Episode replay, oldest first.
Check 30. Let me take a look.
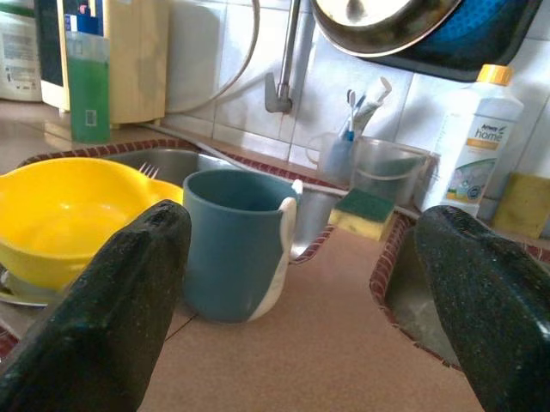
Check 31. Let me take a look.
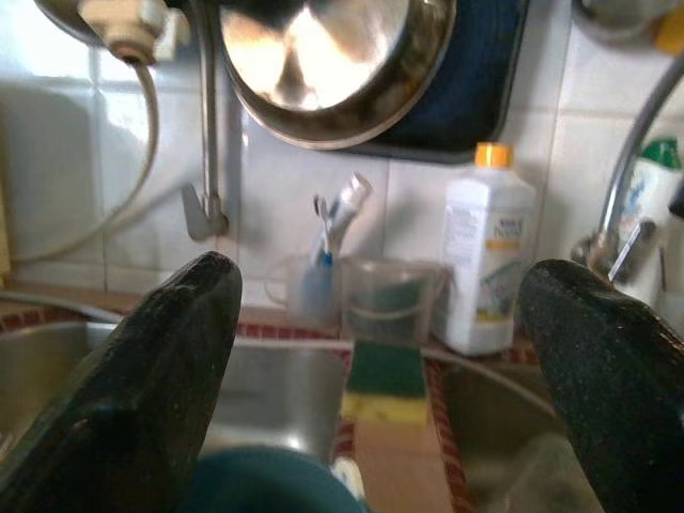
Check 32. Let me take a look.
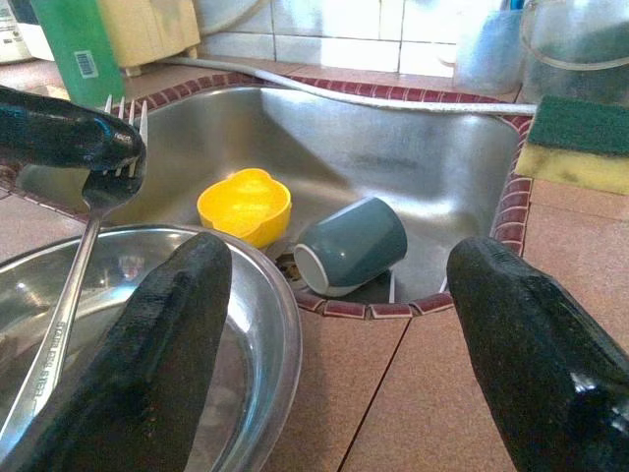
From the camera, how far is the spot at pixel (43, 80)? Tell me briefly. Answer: About 56.7 cm from the camera.
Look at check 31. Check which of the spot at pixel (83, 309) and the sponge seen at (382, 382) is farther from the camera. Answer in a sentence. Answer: The spot at pixel (83, 309) is further.
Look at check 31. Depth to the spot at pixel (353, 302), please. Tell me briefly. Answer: Approximately 46.2 cm.
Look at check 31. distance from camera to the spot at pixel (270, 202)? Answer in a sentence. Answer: It's roughly 56.3 cm from the lens.
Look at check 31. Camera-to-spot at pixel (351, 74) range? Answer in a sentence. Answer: It's 44.0 cm away.
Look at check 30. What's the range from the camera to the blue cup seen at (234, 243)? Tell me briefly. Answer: Somewhere near 20.9 cm.
